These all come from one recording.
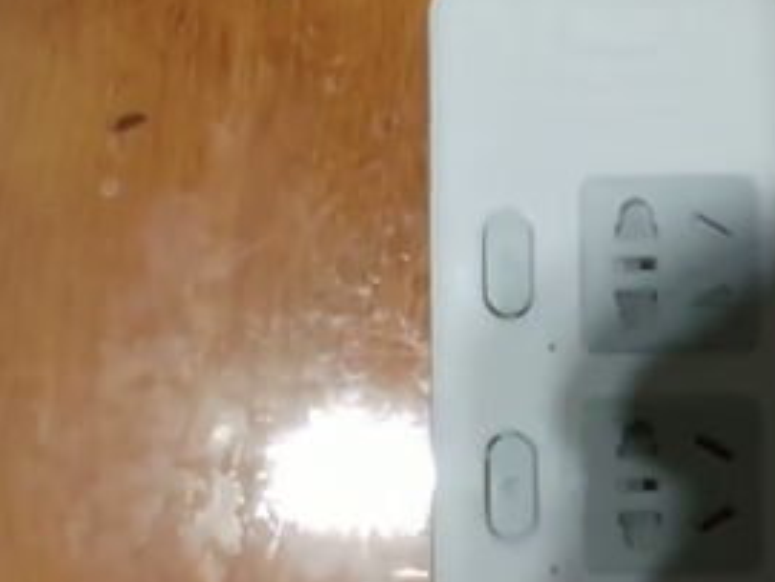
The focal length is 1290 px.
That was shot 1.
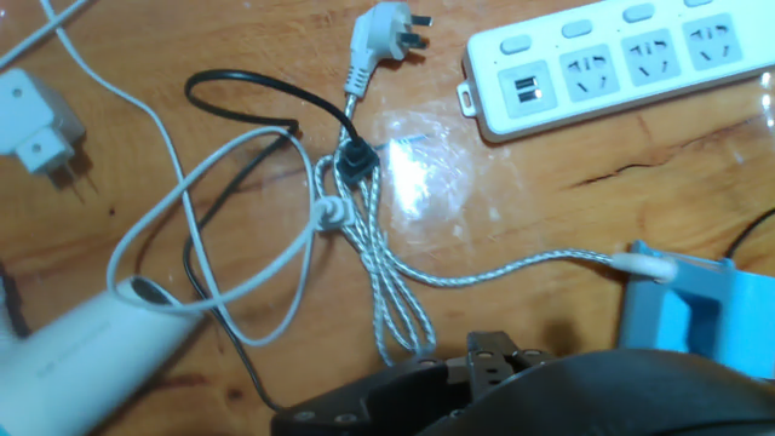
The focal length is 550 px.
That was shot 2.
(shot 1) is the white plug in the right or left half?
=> Right
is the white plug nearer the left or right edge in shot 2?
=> Left
